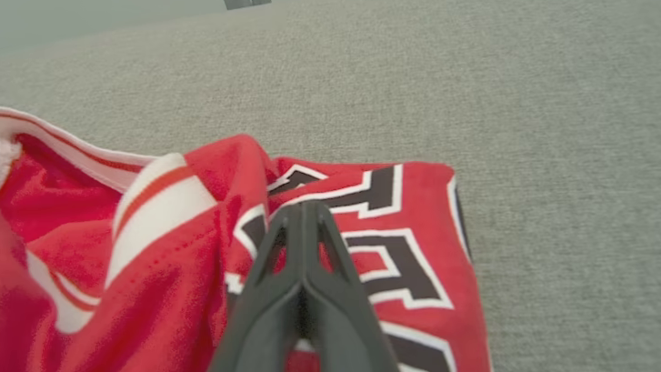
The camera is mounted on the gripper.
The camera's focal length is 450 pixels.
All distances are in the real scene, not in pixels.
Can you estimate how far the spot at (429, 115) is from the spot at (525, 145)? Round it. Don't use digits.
Four centimetres

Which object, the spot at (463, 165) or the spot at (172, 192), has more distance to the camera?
The spot at (463, 165)

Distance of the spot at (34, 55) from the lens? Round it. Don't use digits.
Thirty-six centimetres

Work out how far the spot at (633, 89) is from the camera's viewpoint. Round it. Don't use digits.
Twenty-one centimetres

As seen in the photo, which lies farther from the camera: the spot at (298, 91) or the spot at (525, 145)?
The spot at (298, 91)

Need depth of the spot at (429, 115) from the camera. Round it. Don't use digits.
Twenty-one centimetres

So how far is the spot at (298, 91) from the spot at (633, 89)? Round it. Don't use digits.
Fifteen centimetres

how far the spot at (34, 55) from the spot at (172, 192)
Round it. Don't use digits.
Thirty-five centimetres

